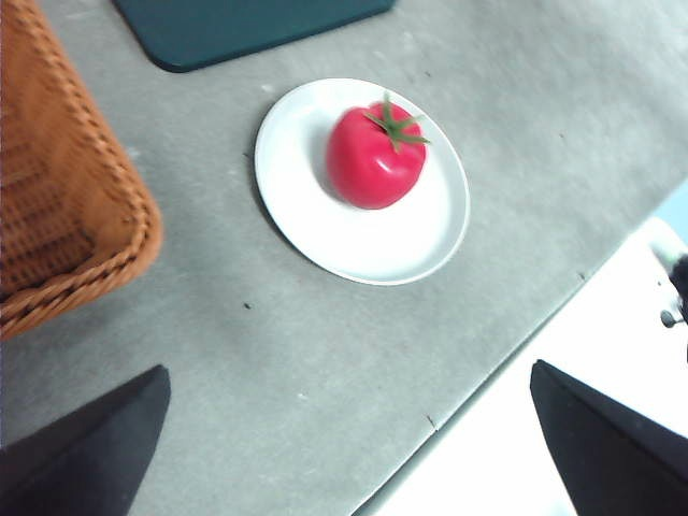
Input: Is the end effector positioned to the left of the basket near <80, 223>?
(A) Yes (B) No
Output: (B)
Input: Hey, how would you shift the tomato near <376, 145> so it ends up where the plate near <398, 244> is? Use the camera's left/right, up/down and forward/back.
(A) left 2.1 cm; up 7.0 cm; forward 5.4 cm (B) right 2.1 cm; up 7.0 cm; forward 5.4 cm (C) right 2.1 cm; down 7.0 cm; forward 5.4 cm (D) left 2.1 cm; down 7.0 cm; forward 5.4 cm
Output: (C)
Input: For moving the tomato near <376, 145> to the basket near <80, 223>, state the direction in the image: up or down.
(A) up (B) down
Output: (B)
